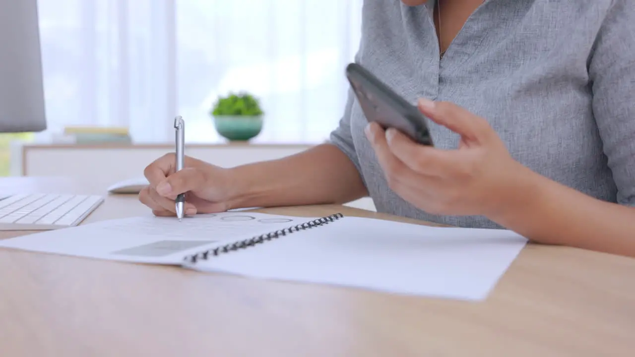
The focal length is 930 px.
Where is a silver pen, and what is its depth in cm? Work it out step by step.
Pixel: (179, 161)
Endpoints: (179, 115), (180, 219)
Size in the image = √((180 − 179)² + (219 − 115)²) = 104 px
True size ≈ 14.2 cm
Depth = focal length × true size / size in the image = 930 × 14.2 / 104 = 127.0 cm
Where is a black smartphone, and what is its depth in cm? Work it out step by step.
Pixel: (387, 105)
Endpoints: (346, 70), (433, 145)
Size in the image = √((433 − 346)² + (145 − 70)²) = 115 px
True size ≈ 11.2 cm
Depth = focal length × true size / size in the image = 930 × 11.2 / 115 = 90.6 cm
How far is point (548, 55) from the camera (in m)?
1.204
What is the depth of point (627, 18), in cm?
116.5
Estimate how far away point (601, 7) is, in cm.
115.0
